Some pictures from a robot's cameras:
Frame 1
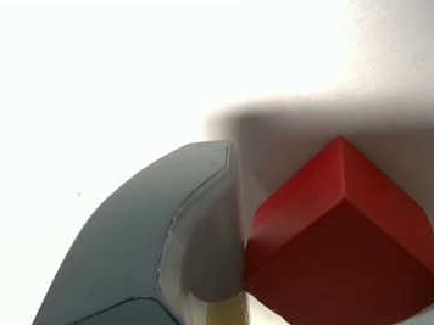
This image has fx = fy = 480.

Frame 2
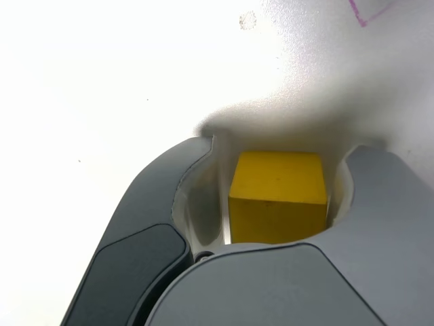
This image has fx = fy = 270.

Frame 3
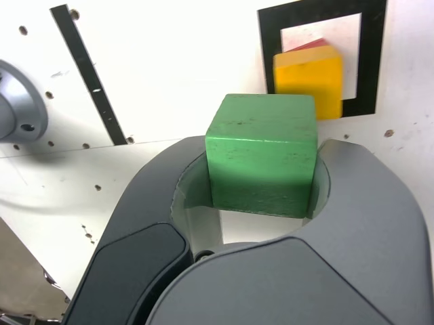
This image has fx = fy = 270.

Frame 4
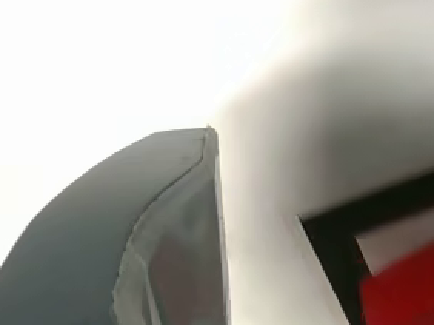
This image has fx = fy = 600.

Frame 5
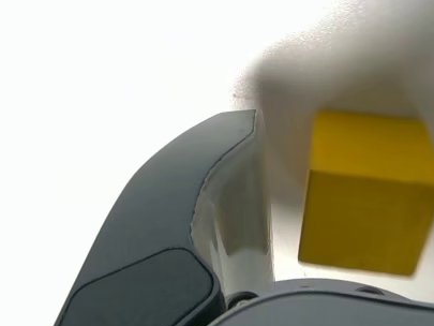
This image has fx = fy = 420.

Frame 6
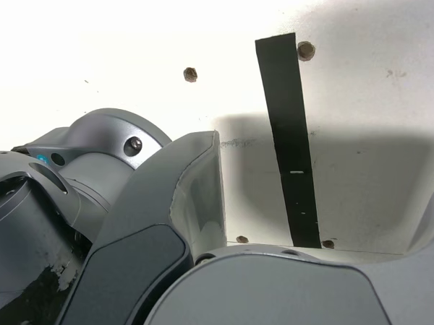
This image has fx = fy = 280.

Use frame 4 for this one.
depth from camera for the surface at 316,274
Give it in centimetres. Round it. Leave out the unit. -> 26
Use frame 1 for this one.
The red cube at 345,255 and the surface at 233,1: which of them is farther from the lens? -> surface at 233,1
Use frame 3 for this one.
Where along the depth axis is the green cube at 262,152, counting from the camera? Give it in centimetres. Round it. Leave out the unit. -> 10
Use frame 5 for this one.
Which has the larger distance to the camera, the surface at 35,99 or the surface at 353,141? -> surface at 35,99
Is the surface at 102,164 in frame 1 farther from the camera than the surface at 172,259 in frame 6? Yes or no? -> Yes.
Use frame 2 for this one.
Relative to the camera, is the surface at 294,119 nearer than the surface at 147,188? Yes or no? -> No.
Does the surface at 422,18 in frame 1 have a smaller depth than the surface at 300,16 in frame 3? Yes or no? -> Yes.
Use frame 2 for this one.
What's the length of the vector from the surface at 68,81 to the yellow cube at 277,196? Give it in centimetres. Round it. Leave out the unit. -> 12
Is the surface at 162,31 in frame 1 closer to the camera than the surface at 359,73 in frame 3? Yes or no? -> Yes.
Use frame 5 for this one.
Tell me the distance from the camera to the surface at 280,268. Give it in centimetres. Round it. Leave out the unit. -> 21
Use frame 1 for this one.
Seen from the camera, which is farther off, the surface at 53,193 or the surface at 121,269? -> surface at 53,193
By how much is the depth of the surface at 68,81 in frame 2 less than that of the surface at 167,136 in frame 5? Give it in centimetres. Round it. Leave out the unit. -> 3
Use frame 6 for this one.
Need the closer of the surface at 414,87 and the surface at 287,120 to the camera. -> surface at 414,87
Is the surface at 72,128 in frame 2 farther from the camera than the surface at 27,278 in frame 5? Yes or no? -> No.
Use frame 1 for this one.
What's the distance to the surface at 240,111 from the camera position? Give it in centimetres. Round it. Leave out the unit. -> 15
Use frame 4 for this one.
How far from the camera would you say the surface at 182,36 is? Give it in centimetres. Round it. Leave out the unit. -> 22
